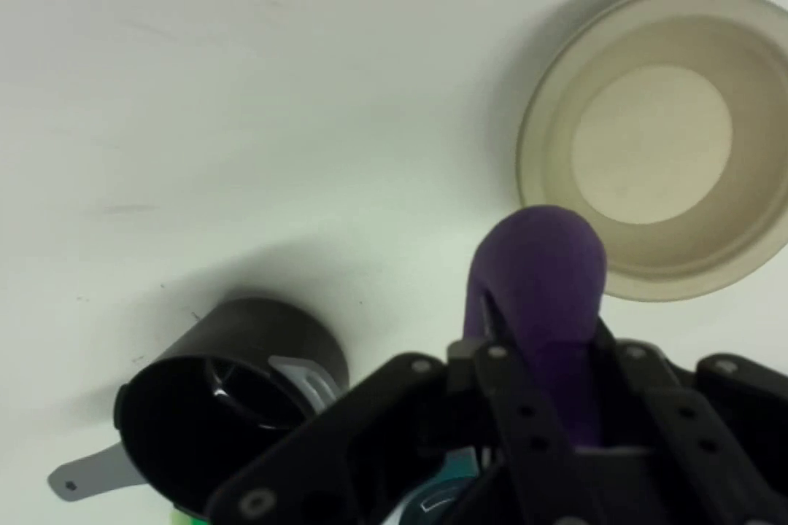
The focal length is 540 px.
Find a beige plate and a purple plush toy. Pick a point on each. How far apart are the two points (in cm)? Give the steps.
Beige plate: pixel (651, 145), depth ≈ 30.0 cm
Purple plush toy: pixel (534, 267), depth ≈ 15.3 cm
Difference in the image plane ≈ 11.6 cm
Depth difference = 30.0 - 15.3 = 14.7 cm
Straight-line distance = √(difference in the image plane² + depth difference²) = √(11.6² + 14.7²) = 18.7 cm
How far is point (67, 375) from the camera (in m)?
0.380
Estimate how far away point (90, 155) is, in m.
0.319
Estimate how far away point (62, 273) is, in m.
0.350
